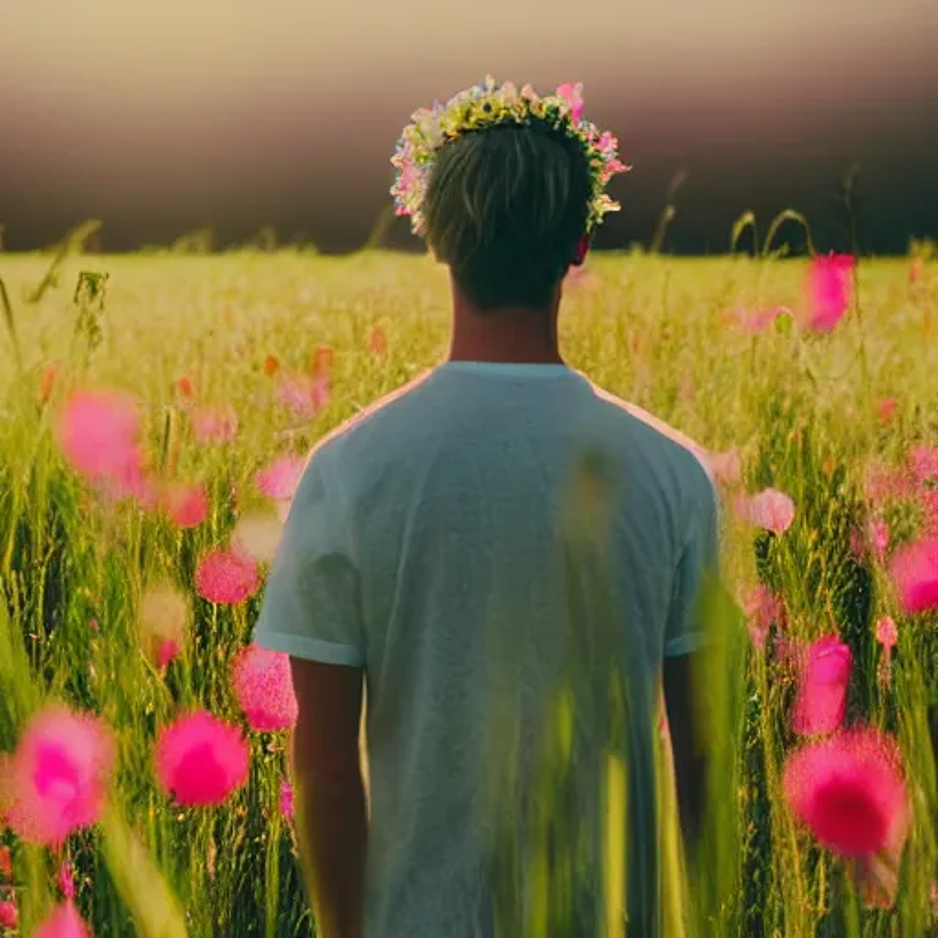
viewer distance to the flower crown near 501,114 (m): 2.1
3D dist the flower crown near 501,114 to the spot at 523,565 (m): 0.5
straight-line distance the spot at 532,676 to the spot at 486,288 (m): 0.4
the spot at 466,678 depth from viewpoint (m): 2.1
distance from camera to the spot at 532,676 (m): 2.1
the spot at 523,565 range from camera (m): 2.1
